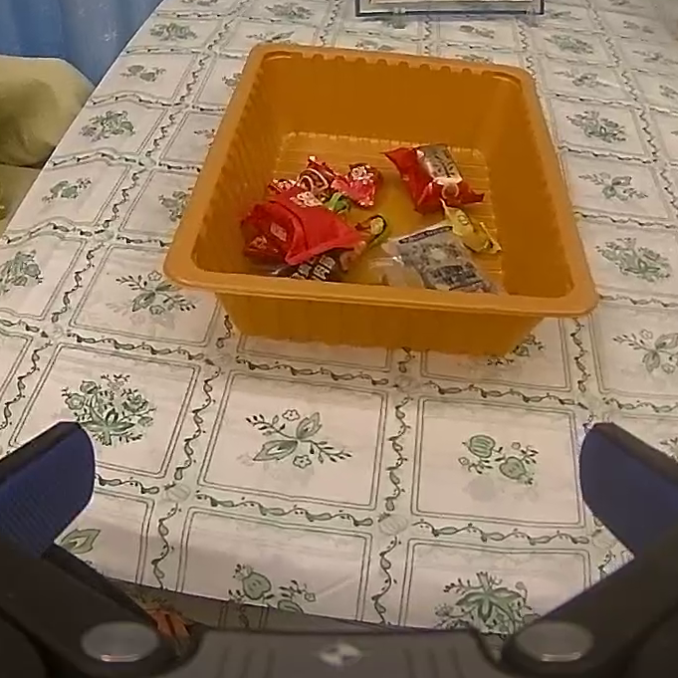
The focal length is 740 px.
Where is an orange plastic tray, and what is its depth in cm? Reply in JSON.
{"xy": [343, 106], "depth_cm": 56.7}
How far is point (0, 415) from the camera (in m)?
0.360
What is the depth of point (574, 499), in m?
0.339
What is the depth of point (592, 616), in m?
0.063
